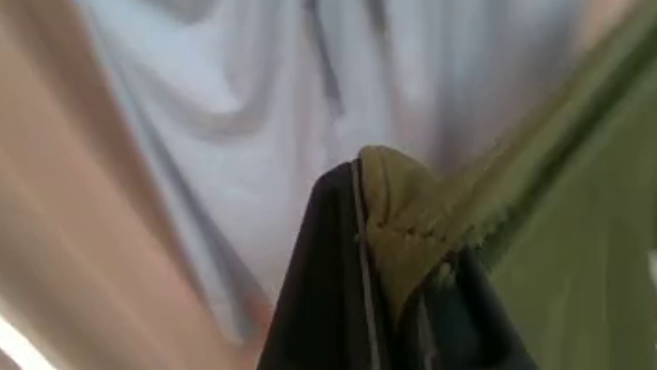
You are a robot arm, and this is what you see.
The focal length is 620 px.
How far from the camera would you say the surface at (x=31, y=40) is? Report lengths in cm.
Roughly 61.9 centimeters.
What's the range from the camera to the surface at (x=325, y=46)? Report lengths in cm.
The depth is 56.6 centimeters.
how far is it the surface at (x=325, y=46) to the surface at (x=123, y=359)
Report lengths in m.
Just about 0.586 meters.
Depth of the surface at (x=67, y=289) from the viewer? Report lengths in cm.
I'd say 79.8 centimeters.
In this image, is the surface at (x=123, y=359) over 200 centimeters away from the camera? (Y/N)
N
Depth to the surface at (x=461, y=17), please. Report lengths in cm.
I'd say 50.5 centimeters.
